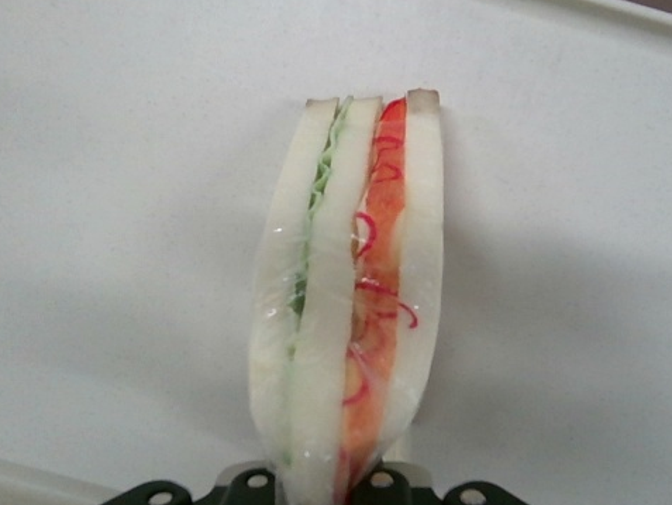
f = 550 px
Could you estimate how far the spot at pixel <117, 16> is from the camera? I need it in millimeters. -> 208
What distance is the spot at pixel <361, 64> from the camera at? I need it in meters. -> 0.200
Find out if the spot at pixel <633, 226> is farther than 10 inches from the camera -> no
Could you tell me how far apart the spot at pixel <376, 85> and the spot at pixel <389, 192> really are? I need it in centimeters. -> 6.2
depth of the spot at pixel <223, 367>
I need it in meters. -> 0.234
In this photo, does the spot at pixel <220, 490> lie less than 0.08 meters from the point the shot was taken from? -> no
